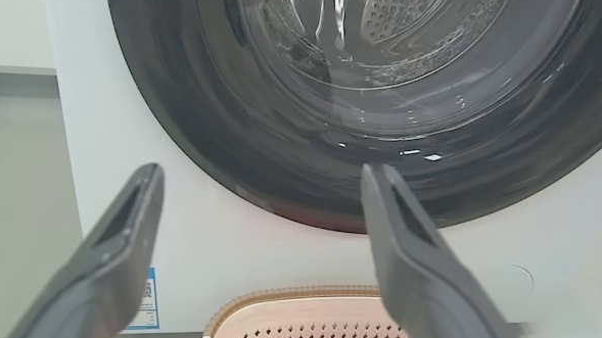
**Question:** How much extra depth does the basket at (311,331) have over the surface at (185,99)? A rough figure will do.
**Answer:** roughly 12 cm

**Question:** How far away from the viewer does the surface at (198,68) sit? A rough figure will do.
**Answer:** roughly 42 cm

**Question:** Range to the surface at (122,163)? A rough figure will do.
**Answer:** roughly 48 cm

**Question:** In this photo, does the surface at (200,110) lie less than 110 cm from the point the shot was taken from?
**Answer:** yes

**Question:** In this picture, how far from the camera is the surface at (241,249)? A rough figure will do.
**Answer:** roughly 55 cm

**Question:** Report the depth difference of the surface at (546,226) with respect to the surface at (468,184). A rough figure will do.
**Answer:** roughly 9 cm

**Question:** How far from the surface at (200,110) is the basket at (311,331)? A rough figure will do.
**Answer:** roughly 27 cm

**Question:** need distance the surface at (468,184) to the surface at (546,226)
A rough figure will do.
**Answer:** roughly 15 cm

